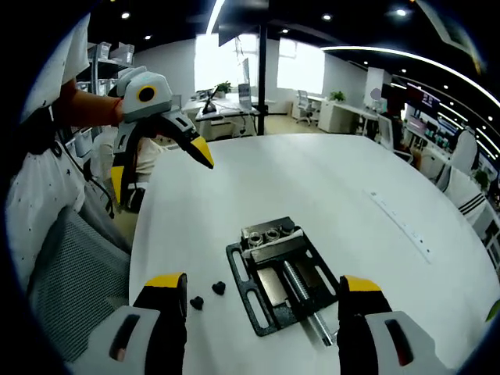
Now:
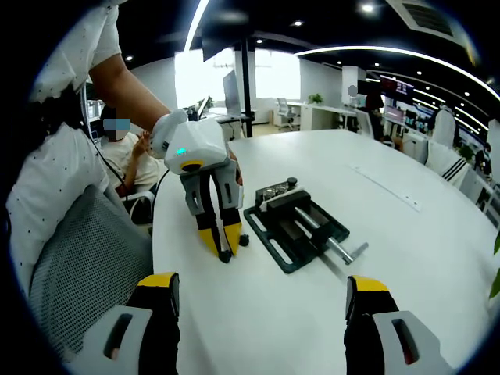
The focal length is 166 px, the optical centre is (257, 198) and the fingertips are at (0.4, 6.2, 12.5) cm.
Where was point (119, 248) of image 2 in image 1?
[96, 272]
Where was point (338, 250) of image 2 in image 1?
[321, 329]
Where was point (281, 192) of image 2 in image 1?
[272, 238]
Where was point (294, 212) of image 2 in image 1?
[282, 267]
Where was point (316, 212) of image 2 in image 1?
[309, 266]
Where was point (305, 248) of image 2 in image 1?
[283, 317]
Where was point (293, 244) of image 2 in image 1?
[271, 309]
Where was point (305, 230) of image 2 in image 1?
[291, 289]
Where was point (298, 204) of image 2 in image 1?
[289, 256]
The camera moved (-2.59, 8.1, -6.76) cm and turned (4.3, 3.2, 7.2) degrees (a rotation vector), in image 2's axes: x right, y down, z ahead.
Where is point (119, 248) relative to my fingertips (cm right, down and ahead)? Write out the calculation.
In image 1: (96, 272)
Lens distortion: too large to triangulate
Estimated depth ≈ 19.3 cm
Right of the camera ≈ -22.6 cm
Down from the camera ≈ 8.2 cm
Offset = (right, down, depth) - fingertips = (-22.6, 8.2, 19.3) - (0.4, 6.2, 12.5) = (-23.0, 2.0, 6.8) cm
Is that point where the fingertips would close? no
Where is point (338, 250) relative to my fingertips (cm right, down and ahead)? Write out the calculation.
In image 1: (321, 329)
Lens distortion: too large to triangulate
Estimated depth ≈ 19.8 cm
Right of the camera ≈ 10.9 cm
Down from the camera ≈ 7.1 cm
Offset = (right, down, depth) - fingertips = (10.9, 7.1, 19.8) - (0.4, 6.2, 12.5) = (10.5, 0.9, 7.3) cm
Is that point where the fingertips would close? no
